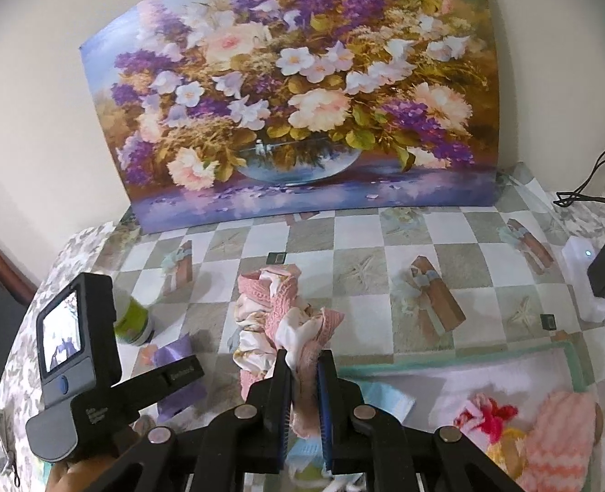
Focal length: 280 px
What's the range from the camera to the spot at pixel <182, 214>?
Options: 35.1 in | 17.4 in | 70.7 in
17.4 in
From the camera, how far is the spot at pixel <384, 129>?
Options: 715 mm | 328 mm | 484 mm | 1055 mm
328 mm
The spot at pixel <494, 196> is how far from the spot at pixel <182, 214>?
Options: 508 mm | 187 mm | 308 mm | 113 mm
508 mm
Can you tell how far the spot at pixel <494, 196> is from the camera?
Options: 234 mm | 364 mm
364 mm
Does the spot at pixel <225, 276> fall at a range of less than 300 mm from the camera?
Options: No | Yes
No
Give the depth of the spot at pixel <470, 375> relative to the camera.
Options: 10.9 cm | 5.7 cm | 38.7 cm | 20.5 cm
20.5 cm
